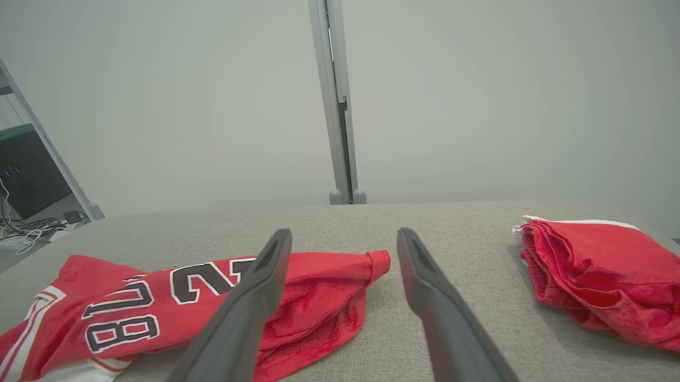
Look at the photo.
is the spot at pixel (194, 232) more distant from the lens than the spot at pixel (138, 202)
Answer yes or no.
no
Please tell me the depth of the spot at pixel (515, 288) as seen from the camera.
26.0 centimeters
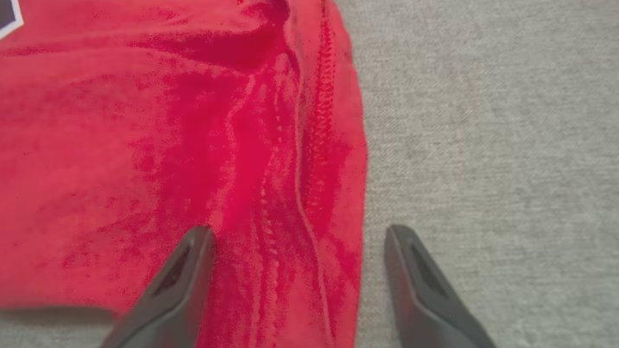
is the spot at pixel (466, 70) more distant from the lens than the spot at pixel (235, 261)
Answer yes or no.
yes
Please tell me the depth of the spot at pixel (305, 302) as seen from the camera.
9.5 centimeters
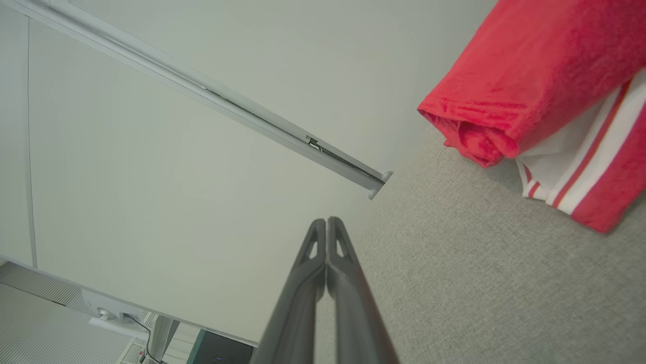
is the spot at pixel (315, 157) more distant from the lens than the spot at pixel (582, 198)
Answer yes or no.
yes
Please tell me the depth of the spot at pixel (587, 261) as seen from the camera.
13.3 centimeters
